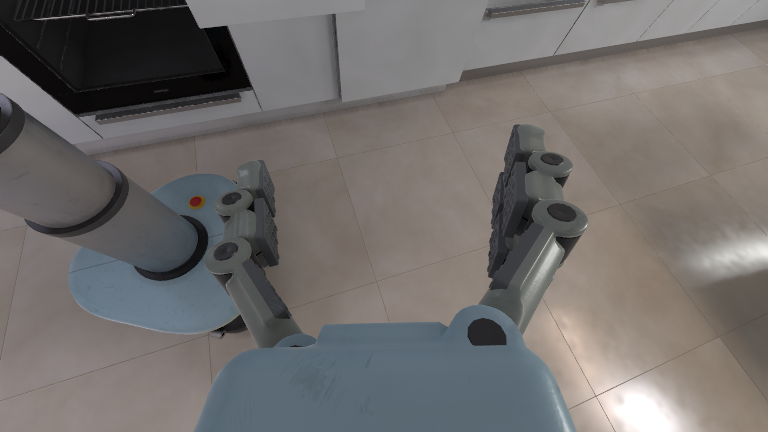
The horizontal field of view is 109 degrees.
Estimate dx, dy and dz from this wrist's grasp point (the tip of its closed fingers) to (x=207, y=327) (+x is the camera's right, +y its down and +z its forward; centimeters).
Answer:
(-46.9, 32.0, 59.7)

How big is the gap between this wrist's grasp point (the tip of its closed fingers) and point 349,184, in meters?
1.114

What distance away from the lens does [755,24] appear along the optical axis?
2.026 metres

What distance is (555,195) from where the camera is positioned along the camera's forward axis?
93 millimetres

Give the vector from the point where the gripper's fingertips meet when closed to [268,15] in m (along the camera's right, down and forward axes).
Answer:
(-0.235, -0.384, 0.423)

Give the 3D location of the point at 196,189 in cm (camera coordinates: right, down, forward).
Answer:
(-59.8, -8.5, 88.9)

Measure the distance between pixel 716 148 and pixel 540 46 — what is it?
44.14 inches

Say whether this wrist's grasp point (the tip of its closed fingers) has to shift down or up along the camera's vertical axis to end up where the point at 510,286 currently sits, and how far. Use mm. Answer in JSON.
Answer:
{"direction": "down", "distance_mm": 41}

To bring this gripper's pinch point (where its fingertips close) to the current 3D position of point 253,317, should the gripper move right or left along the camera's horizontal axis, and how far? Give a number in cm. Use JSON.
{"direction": "left", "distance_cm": 3.8}

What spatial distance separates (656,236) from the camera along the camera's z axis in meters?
1.248

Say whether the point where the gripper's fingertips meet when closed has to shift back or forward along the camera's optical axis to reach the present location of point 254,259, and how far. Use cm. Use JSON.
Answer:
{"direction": "back", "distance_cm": 4.4}

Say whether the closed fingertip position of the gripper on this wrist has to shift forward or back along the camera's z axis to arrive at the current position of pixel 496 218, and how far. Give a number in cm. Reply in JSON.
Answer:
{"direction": "back", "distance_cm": 2.2}

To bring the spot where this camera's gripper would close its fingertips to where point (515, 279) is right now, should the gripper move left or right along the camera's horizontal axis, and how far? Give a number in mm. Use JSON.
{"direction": "right", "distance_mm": 32}

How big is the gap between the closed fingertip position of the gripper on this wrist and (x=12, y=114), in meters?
0.575

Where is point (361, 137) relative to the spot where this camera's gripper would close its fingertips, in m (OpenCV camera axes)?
(-0.110, -0.359, 1.215)

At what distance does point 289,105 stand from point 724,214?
2.099 meters

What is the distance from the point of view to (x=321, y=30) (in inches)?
39.11

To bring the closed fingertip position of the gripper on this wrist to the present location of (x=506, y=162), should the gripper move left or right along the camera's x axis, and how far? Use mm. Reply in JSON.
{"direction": "right", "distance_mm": 55}

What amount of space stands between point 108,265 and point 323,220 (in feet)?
2.137

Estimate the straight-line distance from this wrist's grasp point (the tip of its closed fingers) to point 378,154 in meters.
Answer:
1.210
